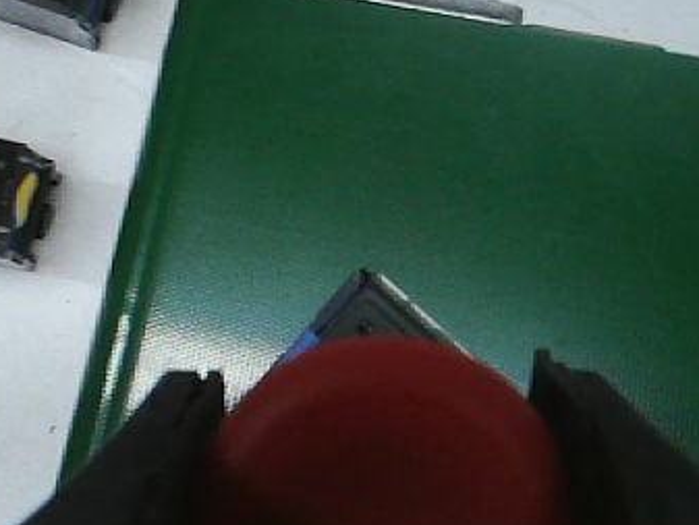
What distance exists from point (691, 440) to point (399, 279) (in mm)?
69

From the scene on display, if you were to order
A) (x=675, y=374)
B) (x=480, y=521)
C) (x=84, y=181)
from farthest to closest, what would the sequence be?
(x=84, y=181) → (x=675, y=374) → (x=480, y=521)

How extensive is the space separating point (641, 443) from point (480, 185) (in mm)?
121

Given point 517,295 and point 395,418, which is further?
point 517,295

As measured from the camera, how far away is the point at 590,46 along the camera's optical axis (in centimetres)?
22.5

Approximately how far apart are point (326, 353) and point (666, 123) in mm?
138

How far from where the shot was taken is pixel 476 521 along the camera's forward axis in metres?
0.106

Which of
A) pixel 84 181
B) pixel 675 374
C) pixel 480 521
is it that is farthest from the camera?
pixel 84 181

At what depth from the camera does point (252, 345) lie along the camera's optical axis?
214mm

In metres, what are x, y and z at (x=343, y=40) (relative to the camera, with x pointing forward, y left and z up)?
(0.225, 0.001, 0.050)

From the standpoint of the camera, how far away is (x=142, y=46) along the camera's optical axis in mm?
297

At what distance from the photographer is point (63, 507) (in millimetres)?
91

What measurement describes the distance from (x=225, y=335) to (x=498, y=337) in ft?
0.189

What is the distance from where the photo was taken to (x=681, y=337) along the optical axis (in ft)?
0.704

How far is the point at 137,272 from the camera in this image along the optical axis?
218 millimetres

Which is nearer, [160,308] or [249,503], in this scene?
[249,503]

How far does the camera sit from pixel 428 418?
4.19 inches

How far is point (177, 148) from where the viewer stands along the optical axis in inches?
8.75

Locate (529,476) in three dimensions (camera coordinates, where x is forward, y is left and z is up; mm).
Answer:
(106, -19, -22)

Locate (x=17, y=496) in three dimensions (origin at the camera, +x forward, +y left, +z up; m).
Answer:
(0.274, 0.087, -0.061)

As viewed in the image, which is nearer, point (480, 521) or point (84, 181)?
point (480, 521)

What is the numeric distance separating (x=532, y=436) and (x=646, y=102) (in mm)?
135

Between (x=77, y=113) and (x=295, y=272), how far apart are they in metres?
0.111
